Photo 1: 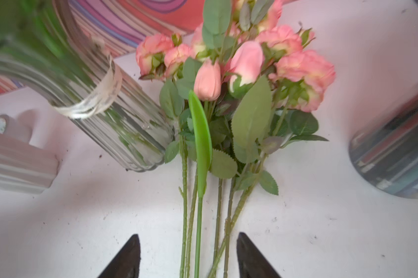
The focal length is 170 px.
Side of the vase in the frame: left.
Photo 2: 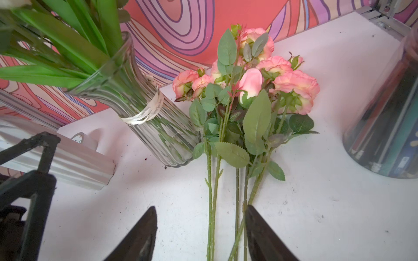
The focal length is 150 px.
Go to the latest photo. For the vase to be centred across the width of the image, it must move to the right.
